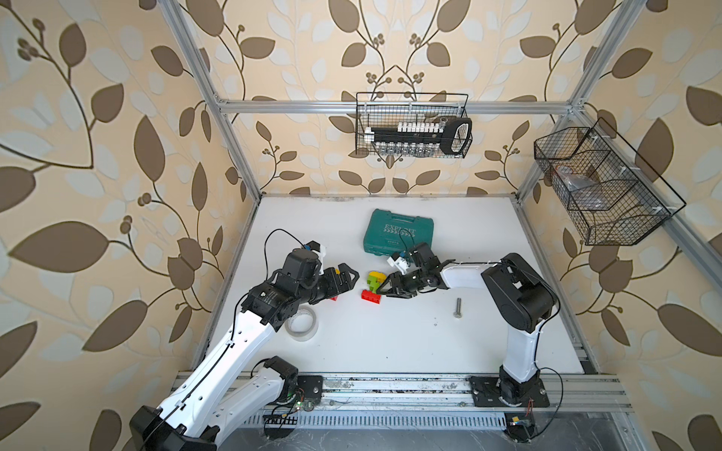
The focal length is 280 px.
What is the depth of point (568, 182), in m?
0.739
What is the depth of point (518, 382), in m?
0.634
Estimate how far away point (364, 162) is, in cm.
112.9
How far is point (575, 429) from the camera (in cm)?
70.4
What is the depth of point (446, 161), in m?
1.133
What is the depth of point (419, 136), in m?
0.865
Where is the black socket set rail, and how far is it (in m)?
(452, 135), 0.850 m
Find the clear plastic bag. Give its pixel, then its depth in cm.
(586, 192), 71.0 cm
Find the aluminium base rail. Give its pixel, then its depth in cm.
(343, 393), 76.6 cm
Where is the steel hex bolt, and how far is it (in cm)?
(457, 314), 88.1 cm
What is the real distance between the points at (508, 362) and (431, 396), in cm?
24.0
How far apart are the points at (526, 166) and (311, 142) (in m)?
0.873
